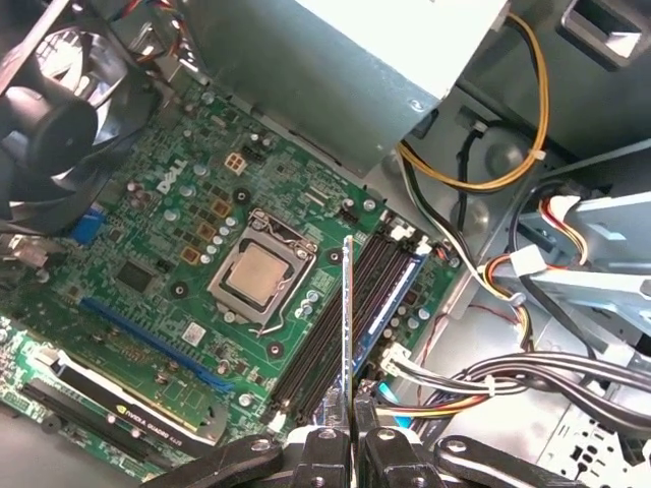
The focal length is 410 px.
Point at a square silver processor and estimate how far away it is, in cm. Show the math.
Pixel: (258, 277)
Edges: (234, 311), (288, 227)
Size in the image = sqrt((288 - 234)**2 + (311 - 227)**2) = 100 px
Physical size ~ 6.6 cm
Depth = focal length * physical size / size in the image = 410 * 6.6 / 100 = 27.1 cm
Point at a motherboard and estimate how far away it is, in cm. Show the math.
Pixel: (181, 315)
Edges: (103, 459), (302, 148)
Size in the image = sqrt((302 - 103)**2 + (459 - 148)**2) = 369 px
Physical size ~ 24.5 cm
Depth = focal length * physical size / size in the image = 410 * 24.5 / 369 = 27.2 cm
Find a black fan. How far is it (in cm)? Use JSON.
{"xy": [77, 99], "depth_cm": 16.4}
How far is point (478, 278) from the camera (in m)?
0.276
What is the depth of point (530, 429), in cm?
31.3
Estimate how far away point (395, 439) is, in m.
0.101
